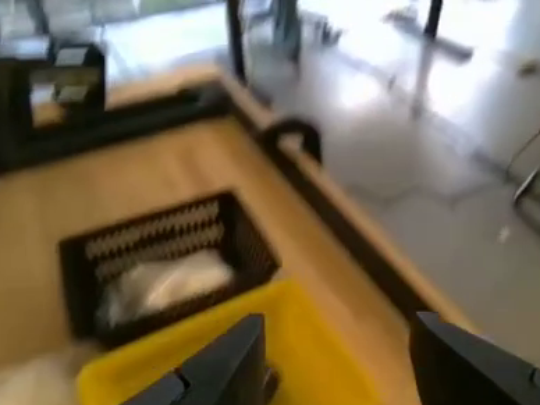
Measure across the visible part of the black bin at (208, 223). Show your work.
Real size ≈ 15.4 cm
Edge pixels: (66, 300), (264, 239)
Size in the image = √((264 − 66)² + (300 − 239)²) = 207 px
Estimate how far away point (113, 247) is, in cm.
38.6
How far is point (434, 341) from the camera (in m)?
0.09
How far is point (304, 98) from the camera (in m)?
2.46
